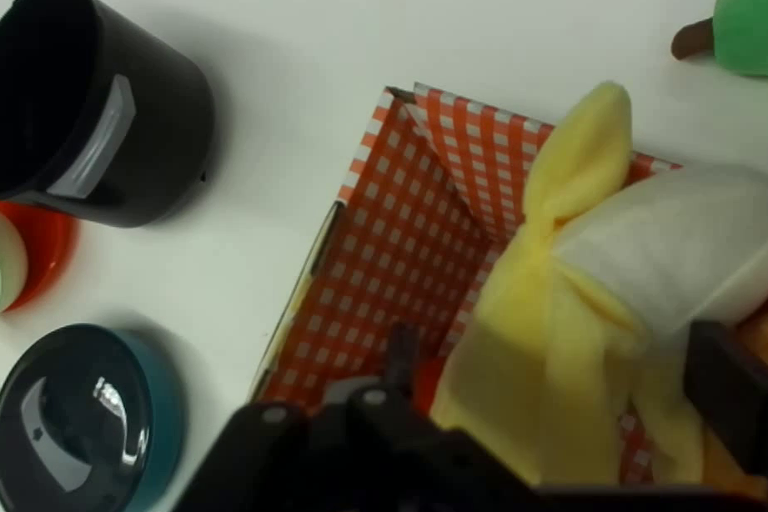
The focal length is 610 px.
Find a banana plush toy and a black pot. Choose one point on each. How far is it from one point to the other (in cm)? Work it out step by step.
Banana plush toy: at (512, 311), depth ≈ 17.4 cm
Black pot: at (171, 127), depth ≈ 31.2 cm
Gap across the image ≈ 17.8 cm
Depth gap = 31.2 - 17.4 = 13.8 cm
Total distance = √(gap across the image² + depth gap²) = √(17.8² + 13.8²) = 22.5 cm
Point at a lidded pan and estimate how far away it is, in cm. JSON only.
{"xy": [87, 437], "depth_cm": 31.8}
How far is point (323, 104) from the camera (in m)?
0.352
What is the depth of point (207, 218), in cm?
36.3
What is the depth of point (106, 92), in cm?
28.2
